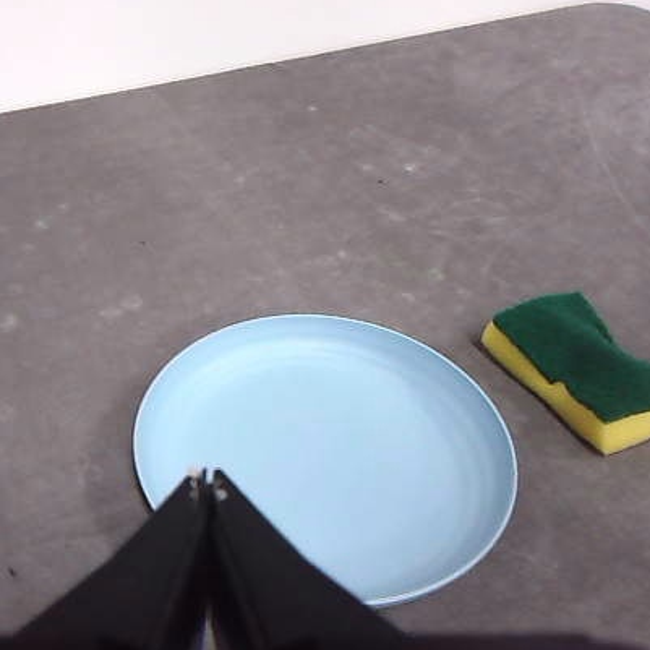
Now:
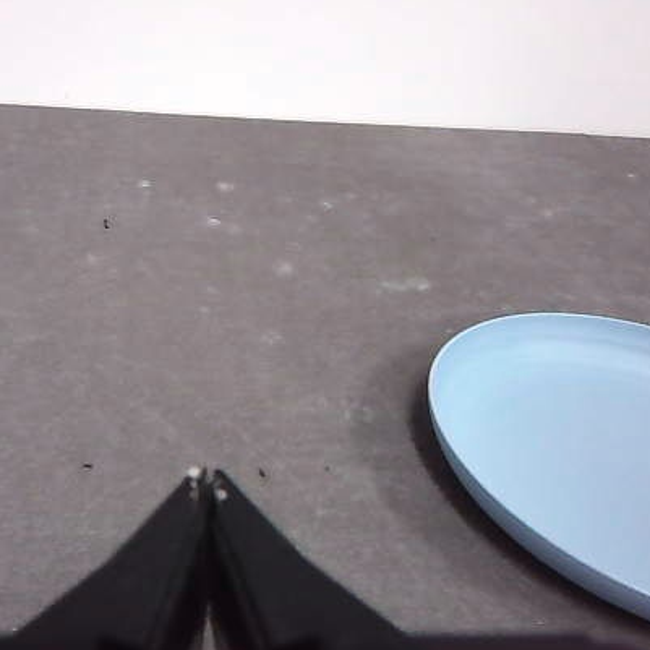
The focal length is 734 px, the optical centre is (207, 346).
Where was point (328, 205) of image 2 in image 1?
[42, 224]
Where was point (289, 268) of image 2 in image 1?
[13, 319]
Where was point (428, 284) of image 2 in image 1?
[140, 301]
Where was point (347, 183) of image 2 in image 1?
[58, 191]
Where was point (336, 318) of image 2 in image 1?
[62, 369]
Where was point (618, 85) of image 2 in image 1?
[288, 11]
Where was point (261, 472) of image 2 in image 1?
[11, 570]
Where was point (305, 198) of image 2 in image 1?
[19, 223]
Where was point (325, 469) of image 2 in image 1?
[65, 546]
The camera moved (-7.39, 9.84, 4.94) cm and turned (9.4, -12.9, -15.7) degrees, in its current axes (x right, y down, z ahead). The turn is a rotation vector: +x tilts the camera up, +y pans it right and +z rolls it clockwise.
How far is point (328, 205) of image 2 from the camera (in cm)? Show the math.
Match in image 1: (42, 224)
Lens distortion: small
With the camera's turn undone = (42, 224) rotated by (-9.4, 12.9, 15.7) degrees = (231, 329)
Shift in y = 329 - 205 = 124 px
Pixels from centre = 329 - 346 = -17 px
Depth = (focal length * move down - pixels from centre * move ahead) / shift = (734 * 9.84 - (-17) * 4.94) / 124 = (7222.56 - (-83.98)) / 124 = 7306.54 / 124 = 58.9 cm
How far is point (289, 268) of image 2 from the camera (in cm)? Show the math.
Match in image 1: (13, 319)
Lens distortion: small
With the camera's turn undone = (13, 319) rotated by (-9.4, 12.9, 15.7) degrees = (178, 410)
Shift in y = 410 - 268 = 142 px
Pixels from centre = 410 - 346 = 64 px
Depth = (focal length * move down - pixels from centre * move ahead) / shift = (734 * 9.84 - 64 * 4.94) / 142 = (7222.56 - 316.16) / 142 = 6906.4 / 142 = 48.6 cm
